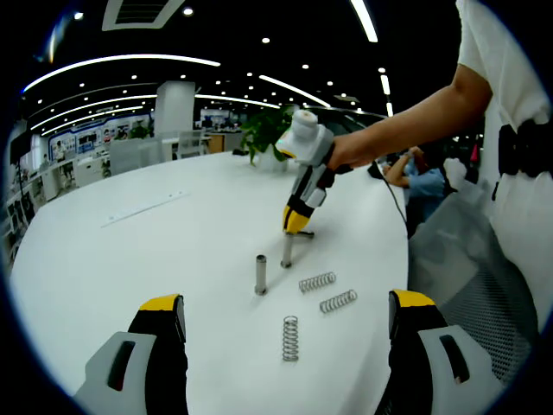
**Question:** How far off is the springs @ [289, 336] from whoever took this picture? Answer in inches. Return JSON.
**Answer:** {"estimate_in": 6.6}

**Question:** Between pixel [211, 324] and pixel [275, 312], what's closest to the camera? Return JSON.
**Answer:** {"estimate": "pixel [211, 324]"}

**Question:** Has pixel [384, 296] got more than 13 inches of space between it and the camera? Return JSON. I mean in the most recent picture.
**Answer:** {"estimate": false}

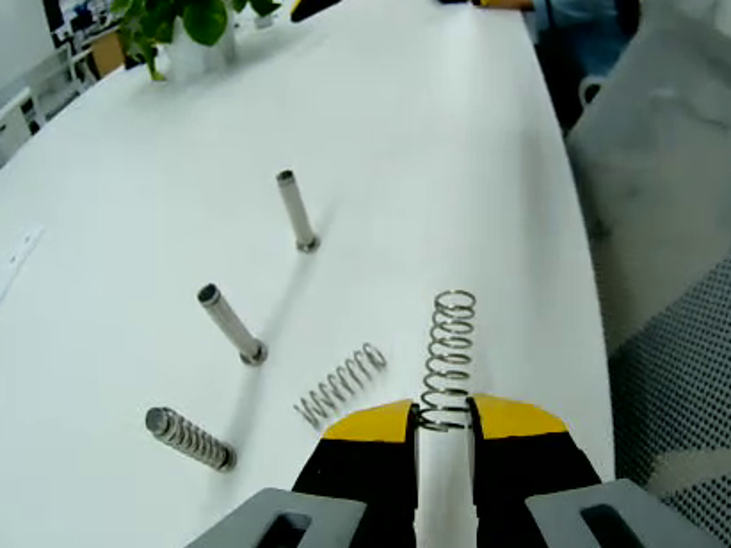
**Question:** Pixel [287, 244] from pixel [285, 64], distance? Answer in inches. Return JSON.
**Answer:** {"estimate_in": 16.2}

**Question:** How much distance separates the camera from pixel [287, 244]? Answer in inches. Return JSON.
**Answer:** {"estimate_in": 10.5}

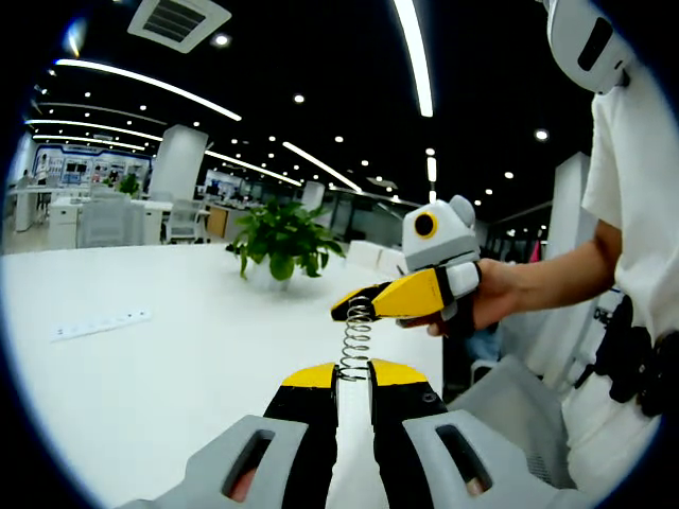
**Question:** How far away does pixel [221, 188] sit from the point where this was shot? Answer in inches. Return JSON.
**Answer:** {"estimate_in": 215.4}

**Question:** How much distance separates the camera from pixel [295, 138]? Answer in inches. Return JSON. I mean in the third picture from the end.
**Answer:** {"estimate_in": 10.2}

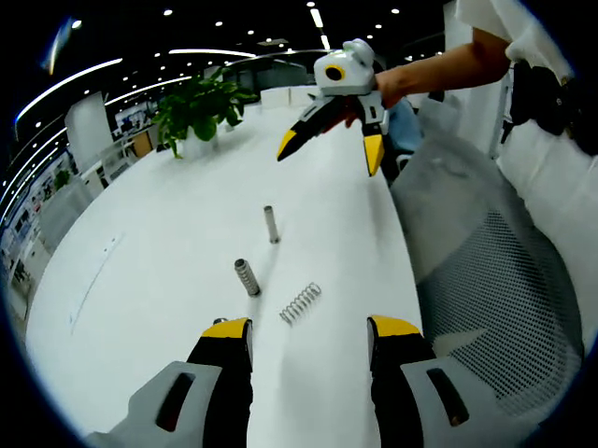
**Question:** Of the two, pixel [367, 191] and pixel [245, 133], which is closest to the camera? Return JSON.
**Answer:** {"estimate": "pixel [367, 191]"}

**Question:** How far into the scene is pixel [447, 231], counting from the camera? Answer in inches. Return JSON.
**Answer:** {"estimate_in": 9.3}

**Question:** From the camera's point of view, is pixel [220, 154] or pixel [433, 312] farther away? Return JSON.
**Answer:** {"estimate": "pixel [220, 154]"}

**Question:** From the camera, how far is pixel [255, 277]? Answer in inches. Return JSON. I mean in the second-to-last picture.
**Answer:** {"estimate_in": 27.6}

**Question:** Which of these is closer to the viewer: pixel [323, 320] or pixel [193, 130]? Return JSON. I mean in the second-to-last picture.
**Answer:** {"estimate": "pixel [323, 320]"}

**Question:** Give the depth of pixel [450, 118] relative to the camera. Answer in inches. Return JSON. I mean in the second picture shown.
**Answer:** {"estimate_in": 13.7}

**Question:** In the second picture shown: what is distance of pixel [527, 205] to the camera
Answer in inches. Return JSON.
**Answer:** {"estimate_in": 10.1}

